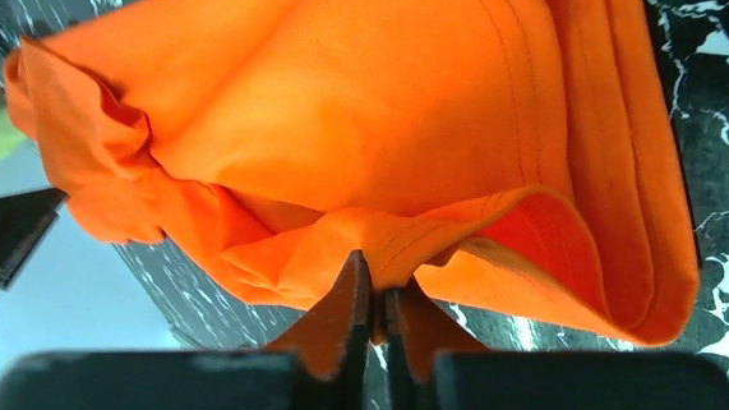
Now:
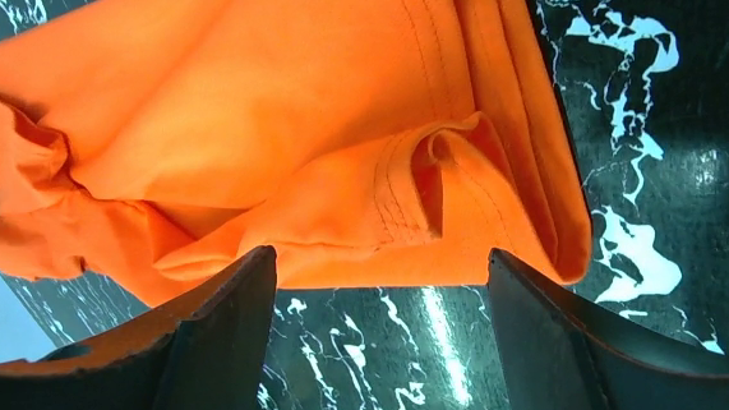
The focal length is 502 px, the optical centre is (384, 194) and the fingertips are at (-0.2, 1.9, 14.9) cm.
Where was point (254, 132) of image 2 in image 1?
[321, 134]
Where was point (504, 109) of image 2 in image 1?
[606, 142]
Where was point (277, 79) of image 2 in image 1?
[346, 87]
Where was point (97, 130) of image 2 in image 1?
[173, 114]
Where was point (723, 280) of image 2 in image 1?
out of view
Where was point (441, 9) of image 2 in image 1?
[537, 31]
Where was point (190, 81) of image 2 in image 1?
[258, 79]
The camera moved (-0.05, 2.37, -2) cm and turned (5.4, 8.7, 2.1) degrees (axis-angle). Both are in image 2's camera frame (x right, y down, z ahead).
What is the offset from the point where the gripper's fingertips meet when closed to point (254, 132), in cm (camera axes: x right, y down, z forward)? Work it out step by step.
In image 1: (321, 134)
Lens distortion: small
With the camera's turn undone = (321, 134) rotated by (-5.4, -8.7, -2.1) degrees = (241, 184)
Parallax in y = 184 − 132 = 52 px
Pixels from centre = 184 − 194 = -10 px
Depth = (focal length × move down − pixels from centre × move ahead) ÷ parallax = (502 × 2.37 − (-10) × (-2)) ÷ 52 = (1189.74 − 20) ÷ 52 = 1169.74 ÷ 52 = 22.5 cm
Right of the camera = (x − centre x) × depth ÷ focal length = (254 − 384) × 22.5 ÷ 502 = -5.8 cm
Down from the camera = (y − centre y) × depth ÷ focal length = (132 − 194) × 22.5 ÷ 502 = -2.8 cm
From the fingertips = (right, down, depth) − fingertips = (-5.8, -2.8, 22.5) − (-0.2, 1.9, 14.9) = (-5.6, -4.7, 7.6) cm
Is that point where the fingertips would close? no
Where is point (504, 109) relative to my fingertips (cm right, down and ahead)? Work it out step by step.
In image 1: (606, 142)
Lens distortion: small
With the camera's turn undone = (606, 142) rotated by (-5.4, -8.7, -2.1) degrees = (518, 185)
Parallax in y = 185 − 109 = 76 px
Pixels from centre = 185 − 194 = -9 px
Depth = (focal length × move down − pixels from centre × move ahead) ÷ parallax = (502 × 2.37 − (-9) × (-2)) ÷ 76 = (1189.74 − 18) ÷ 76 = 1171.74 ÷ 76 = 15.4 cm
Right of the camera = (x − centre x) × depth ÷ focal length = (504 − 384) × 15.4 ÷ 502 = 3.7 cm
Down from the camera = (y − centre y) × depth ÷ focal length = (109 − 194) × 15.4 ÷ 502 = -2.6 cm
From the fingertips = (right, down, depth) − fingertips = (3.7, -2.6, 15.4) − (-0.2, 1.9, 14.9) = (3.9, -4.5, 0.5) cm
Is that point where the fingertips would close? no
